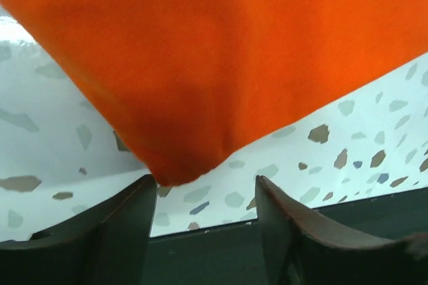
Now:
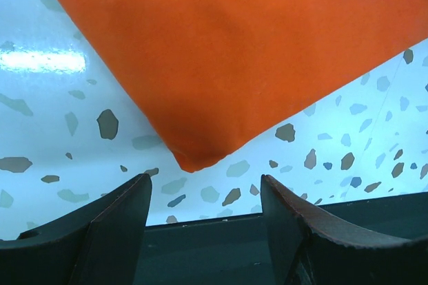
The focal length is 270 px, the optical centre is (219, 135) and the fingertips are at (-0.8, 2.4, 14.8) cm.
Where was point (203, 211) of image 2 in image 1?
[226, 216]
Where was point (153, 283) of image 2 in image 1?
out of view
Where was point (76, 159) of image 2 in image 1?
[91, 174]
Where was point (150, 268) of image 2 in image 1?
[171, 273]
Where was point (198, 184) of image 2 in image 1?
[222, 191]
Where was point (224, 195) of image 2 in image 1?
[249, 200]
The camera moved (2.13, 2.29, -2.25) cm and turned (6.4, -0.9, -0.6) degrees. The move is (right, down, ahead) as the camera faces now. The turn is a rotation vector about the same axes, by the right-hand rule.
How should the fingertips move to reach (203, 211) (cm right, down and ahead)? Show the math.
Match in image 1: (226, 216)
Lens distortion: small
Without the rotation = (226, 216) rotated by (-6.4, 0.9, 0.6) degrees = (230, 250)
Parallax in y = 250 − 211 = 39 px
Pixels from centre = 250 − 135 = 115 px
Depth = (focal length × move down − pixels from centre × move ahead) / parallax = (270 × 2.29 − 115 × (-2.25)) / 39 = (618.3 − (-258.75)) / 39 = 877.05 / 39 = 22.5 cm
Right of the camera = (x − centre x) × depth / focal length = (203 − 219) × 22.5 / 270 = -1.3 cm
Down from the camera = (y − centre y) × depth / focal length = (211 − 135) × 22.5 / 270 = 6.3 cm
From the fingertips = (right, down, depth) − fingertips = (-1.3, 6.3, 22.5) − (-0.8, 2.4, 14.8) = (-0.5, 3.9, 7.7) cm
Between the fingers? no
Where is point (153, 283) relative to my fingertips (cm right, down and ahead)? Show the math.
Match in image 1: out of view, so can't triangulate
Depth ≈ 24.1 cm
Right of the camera ≈ -6.0 cm
Down from the camera ≈ 13.4 cm
From the fingertips = (right, down, depth) − fingertips = (-6.0, 13.4, 24.1) − (-0.8, 2.4, 14.8) = (-5.2, 11.0, 9.3) cm
Between the fingers? no
